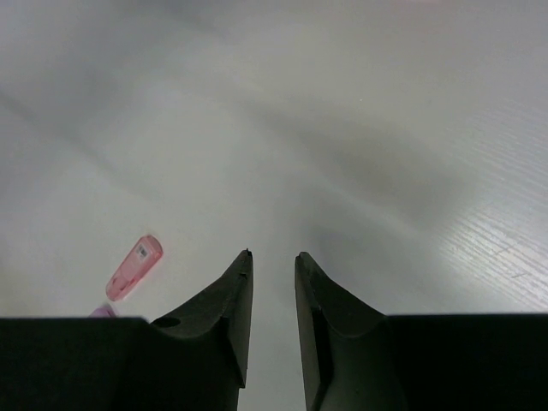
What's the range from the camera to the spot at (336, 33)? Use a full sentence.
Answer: Seen from the camera, the spot at (336, 33) lies at a depth of 26.0 cm.
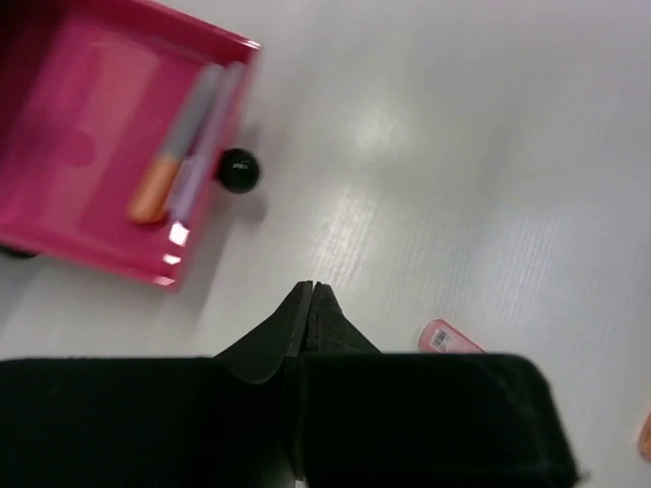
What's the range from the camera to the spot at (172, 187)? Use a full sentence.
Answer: Seen from the camera, the spot at (172, 187) lies at a depth of 25.7 cm.
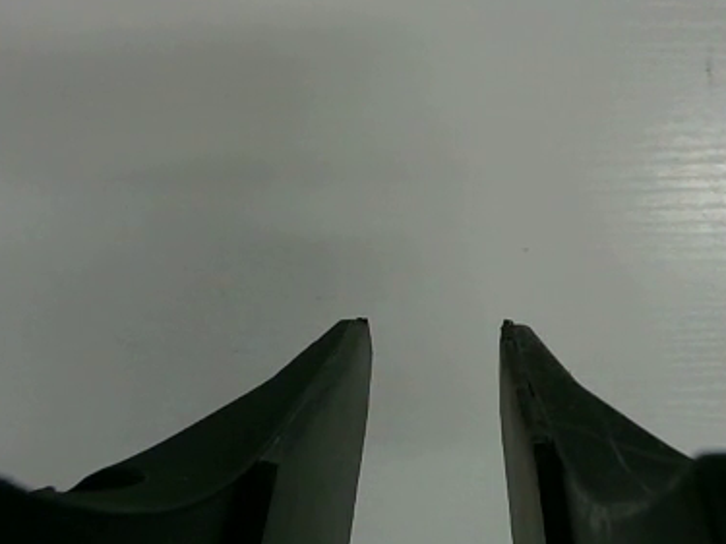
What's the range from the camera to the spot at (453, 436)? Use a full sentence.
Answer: Seen from the camera, the spot at (453, 436) lies at a depth of 25.7 cm.
